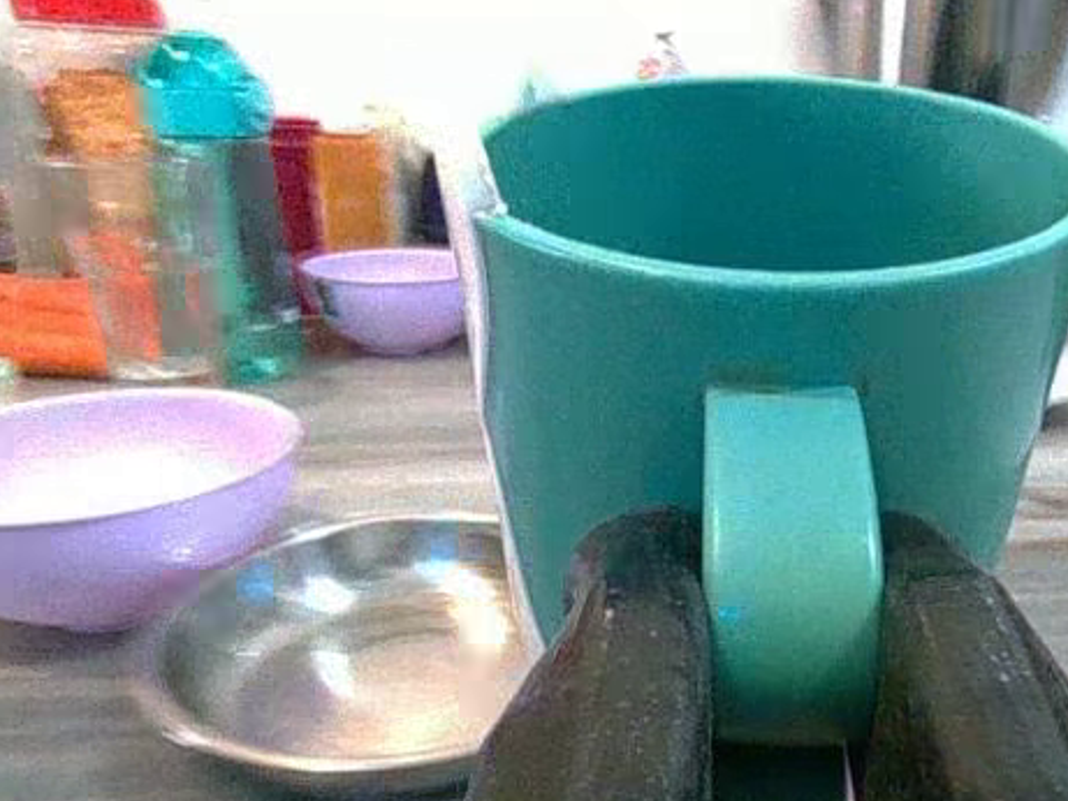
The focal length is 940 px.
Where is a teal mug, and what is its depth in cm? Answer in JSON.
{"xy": [777, 313], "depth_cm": 8.3}
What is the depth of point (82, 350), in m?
0.614
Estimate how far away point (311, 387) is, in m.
0.628
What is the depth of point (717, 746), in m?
0.081
